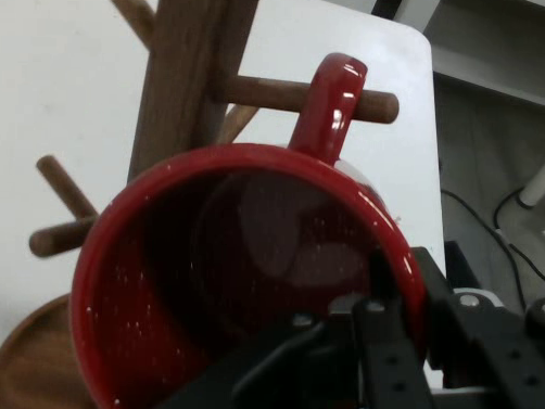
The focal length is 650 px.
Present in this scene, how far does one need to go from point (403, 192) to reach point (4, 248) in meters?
0.324

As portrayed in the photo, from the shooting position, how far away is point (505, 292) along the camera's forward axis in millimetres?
1229

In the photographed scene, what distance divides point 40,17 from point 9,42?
42 millimetres

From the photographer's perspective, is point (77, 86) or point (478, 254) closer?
point (77, 86)

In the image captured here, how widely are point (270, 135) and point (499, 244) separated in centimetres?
85.7

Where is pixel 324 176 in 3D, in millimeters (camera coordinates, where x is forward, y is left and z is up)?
(167, -13, 7)

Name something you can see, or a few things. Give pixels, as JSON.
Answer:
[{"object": "red mug", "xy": [239, 275]}]

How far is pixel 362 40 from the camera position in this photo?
0.690 meters

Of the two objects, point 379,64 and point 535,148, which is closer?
point 379,64

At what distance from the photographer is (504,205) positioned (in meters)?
1.363

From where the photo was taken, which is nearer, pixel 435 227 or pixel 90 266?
pixel 90 266

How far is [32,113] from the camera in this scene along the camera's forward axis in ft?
1.735

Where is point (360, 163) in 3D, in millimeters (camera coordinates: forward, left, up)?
(585, -79, 37)

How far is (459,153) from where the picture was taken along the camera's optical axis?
1420mm

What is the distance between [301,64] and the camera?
644 millimetres

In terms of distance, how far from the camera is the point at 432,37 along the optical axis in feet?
4.198

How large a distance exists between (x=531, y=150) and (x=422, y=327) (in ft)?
4.737

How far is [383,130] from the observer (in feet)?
2.028
